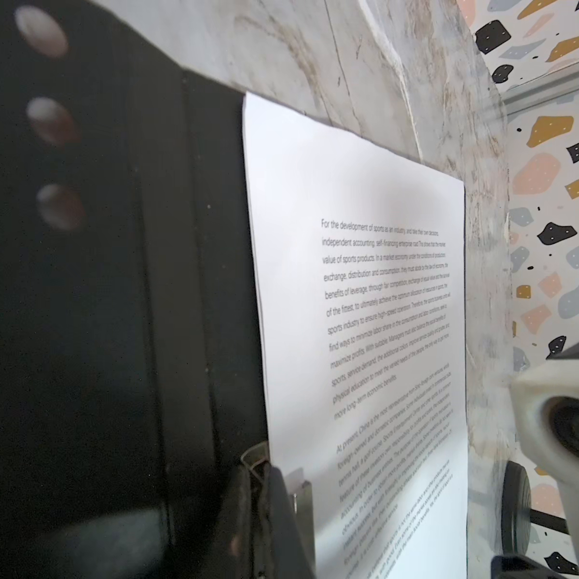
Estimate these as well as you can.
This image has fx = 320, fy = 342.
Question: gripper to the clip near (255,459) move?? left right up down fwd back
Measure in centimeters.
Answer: 0.1 to the left / 0.3 up / 0.8 forward

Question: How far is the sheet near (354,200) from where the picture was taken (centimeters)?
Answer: 14.4

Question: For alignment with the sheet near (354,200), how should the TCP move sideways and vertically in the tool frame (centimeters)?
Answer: 4.4 to the right / 6.2 up

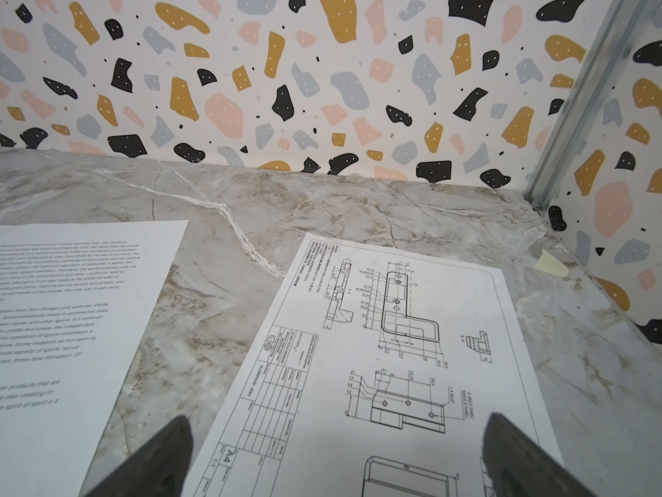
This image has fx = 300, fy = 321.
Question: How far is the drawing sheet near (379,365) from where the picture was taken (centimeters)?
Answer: 21.4

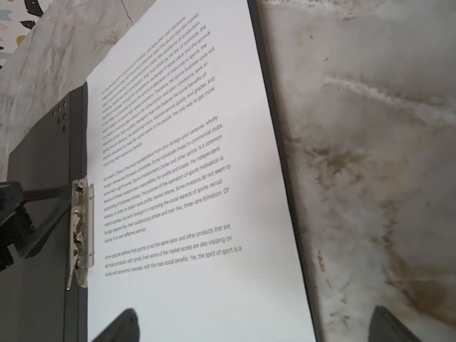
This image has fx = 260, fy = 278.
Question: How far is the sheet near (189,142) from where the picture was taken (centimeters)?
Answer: 18.4

